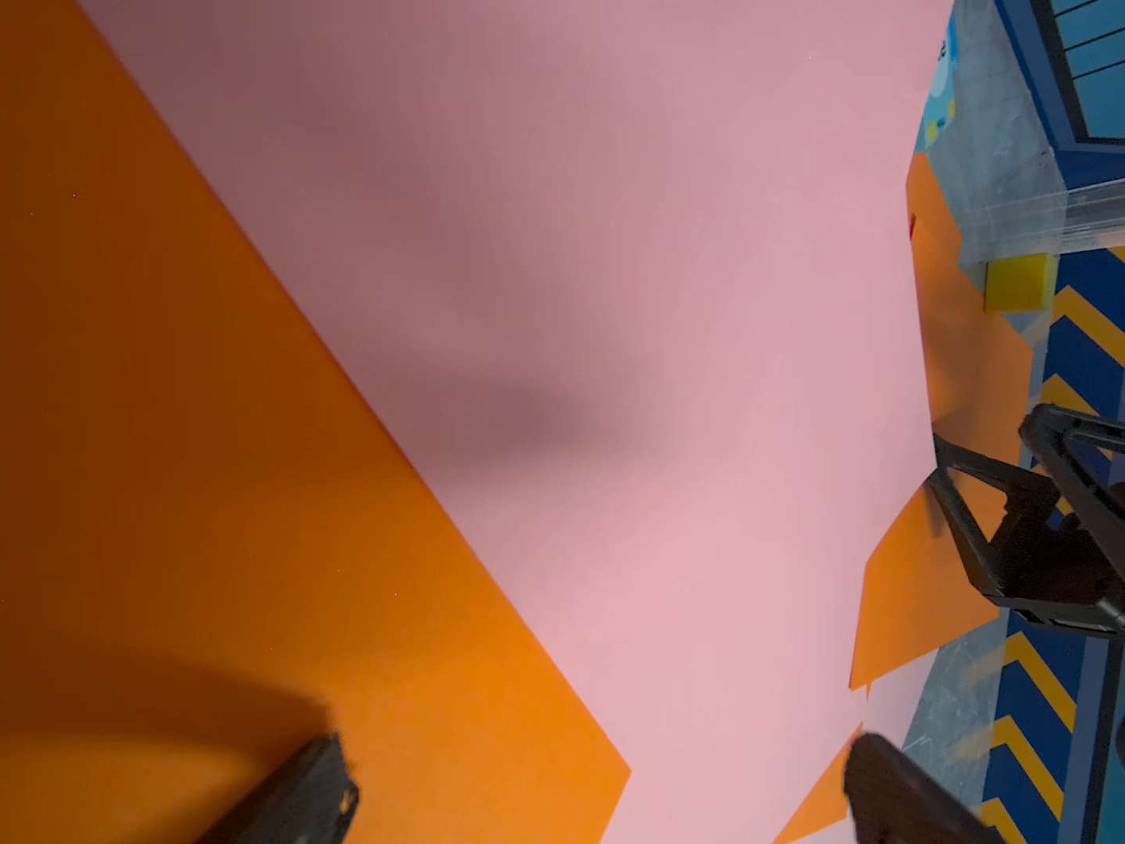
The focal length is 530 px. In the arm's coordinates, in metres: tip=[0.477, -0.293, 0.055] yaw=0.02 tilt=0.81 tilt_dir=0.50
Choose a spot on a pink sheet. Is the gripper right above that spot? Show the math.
Pink sheet: pixel (570, 211)
Going straight down, the gripper lands at: (498, 689)
Gap right in the image ≈ 0.017 m
Gap up in the image ≈ 0.098 m
Image right, in the arm's axes = (cos(yaw), sin(yaw)) = (cos(0.02), sin(0.02)) = (1.000, 0.020)
Image up, in the arm's axes = (-sin(yaw), cos(yaw)) = (-0.020, 1.000)
Move = gap right × image right + gap up × image up = 0.017 × (1.000, 0.020) + 0.098 × (-0.020, 1.000) = (0.015, 0.098) m
Goal = tip + move = (0.477, -0.293) + (0.015, 0.098) = (0.492, -0.195) m
Distance to move = √(0.015² + 0.098²) = 0.099 m
Lined up (within 0.02 m)? 0.099 ≥ 0.02, so no
